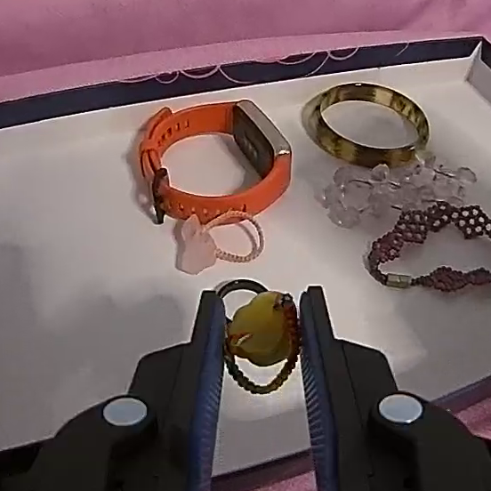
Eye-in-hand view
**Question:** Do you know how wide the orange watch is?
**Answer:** 6.4 cm

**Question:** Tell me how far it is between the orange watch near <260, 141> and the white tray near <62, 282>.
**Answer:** I get 10.3 cm.

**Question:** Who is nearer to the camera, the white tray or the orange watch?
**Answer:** The white tray sits closer.

